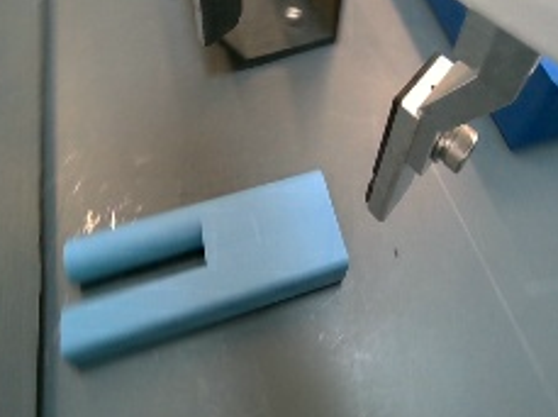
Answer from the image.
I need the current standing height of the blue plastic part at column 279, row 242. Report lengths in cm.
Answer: It stands 2.0 cm high.
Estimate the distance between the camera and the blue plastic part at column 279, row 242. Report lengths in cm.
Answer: Roughly 21.0 cm from the viewpoint.
